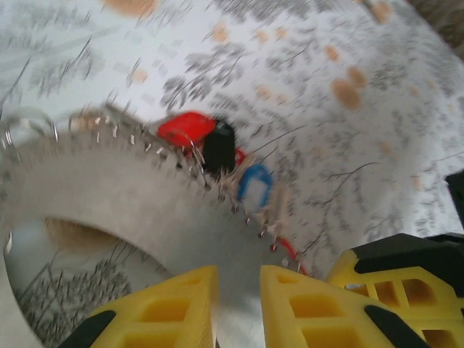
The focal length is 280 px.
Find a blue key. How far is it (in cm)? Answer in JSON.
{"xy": [254, 185], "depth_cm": 19.2}
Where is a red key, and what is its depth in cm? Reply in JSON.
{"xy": [188, 130], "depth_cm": 17.5}
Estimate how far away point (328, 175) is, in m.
0.23
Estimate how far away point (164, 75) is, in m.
0.20
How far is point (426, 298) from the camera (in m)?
0.11
